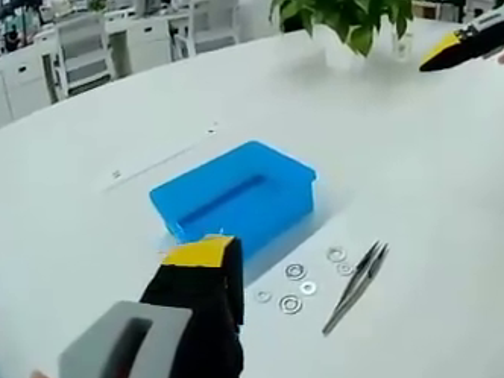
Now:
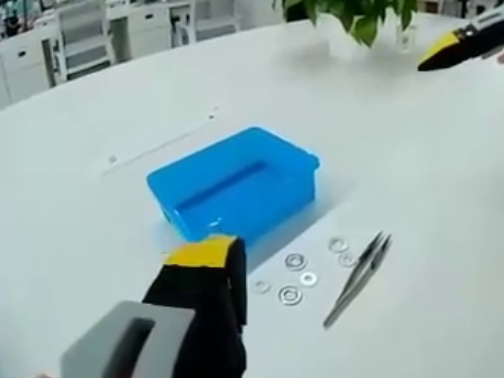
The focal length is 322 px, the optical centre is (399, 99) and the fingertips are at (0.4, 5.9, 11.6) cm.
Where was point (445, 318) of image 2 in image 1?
[441, 323]
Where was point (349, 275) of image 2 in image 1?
[348, 283]
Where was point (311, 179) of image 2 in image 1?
[309, 191]
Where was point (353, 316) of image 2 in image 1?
[352, 323]
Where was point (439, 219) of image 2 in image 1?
[436, 226]
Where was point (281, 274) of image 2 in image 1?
[282, 283]
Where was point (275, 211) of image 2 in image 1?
[274, 223]
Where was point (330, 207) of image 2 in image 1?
[328, 217]
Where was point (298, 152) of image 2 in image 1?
[295, 165]
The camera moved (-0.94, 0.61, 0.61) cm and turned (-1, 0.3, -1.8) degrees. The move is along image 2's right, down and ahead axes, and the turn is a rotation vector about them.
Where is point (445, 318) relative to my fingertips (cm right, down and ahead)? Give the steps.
Same point in image 1: (441, 323)
Lens distortion: too large to triangulate
Estimated depth: about 21.9 cm
Right of the camera: about 3.8 cm
Down from the camera: about 18.0 cm
Offset = (right, down, depth) - fingertips = (3.8, 18.0, 21.9) - (0.4, 5.9, 11.6) = (3.4, 12.1, 10.3) cm
Is that point where the fingertips would close? no
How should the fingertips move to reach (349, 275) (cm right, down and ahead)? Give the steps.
Same point in image 1: (348, 283)
Lens distortion: too large to triangulate
Estimated depth: about 25.5 cm
Right of the camera: about -4.5 cm
Down from the camera: about 15.8 cm
Offset = (right, down, depth) - fingertips = (-4.5, 15.8, 25.5) - (0.4, 5.9, 11.6) = (-4.9, 9.9, 13.9) cm
Is that point where the fingertips would close? no
